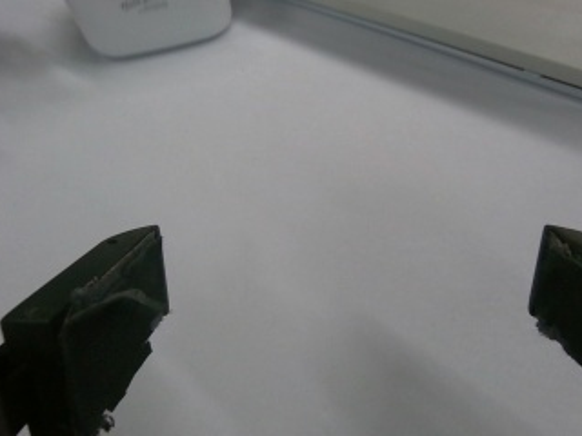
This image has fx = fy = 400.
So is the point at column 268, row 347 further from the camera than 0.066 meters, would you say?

Yes

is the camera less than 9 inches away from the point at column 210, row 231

Yes

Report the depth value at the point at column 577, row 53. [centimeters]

Depth: 20.7 centimeters.

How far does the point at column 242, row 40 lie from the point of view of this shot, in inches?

Approximately 11.5 inches.

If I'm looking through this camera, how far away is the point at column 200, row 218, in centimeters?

About 19.1 centimeters.

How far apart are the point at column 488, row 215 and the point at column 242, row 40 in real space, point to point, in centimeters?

About 21.6 centimeters, straight-line.

